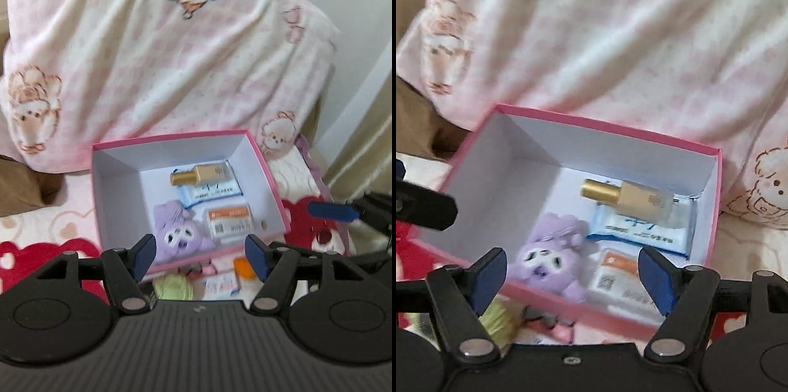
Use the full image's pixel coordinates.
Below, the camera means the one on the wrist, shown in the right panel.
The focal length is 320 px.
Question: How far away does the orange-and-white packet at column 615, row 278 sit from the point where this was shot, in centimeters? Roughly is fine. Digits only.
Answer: 35

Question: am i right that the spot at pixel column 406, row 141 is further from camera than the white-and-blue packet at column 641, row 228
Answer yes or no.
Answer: Yes.

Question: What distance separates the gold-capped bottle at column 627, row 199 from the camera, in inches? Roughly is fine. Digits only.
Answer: 15

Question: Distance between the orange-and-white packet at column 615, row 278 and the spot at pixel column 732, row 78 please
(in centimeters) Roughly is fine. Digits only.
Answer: 25

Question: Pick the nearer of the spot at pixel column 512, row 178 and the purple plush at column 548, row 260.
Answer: purple plush at column 548, row 260

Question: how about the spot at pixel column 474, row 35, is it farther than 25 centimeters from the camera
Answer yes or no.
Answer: Yes.

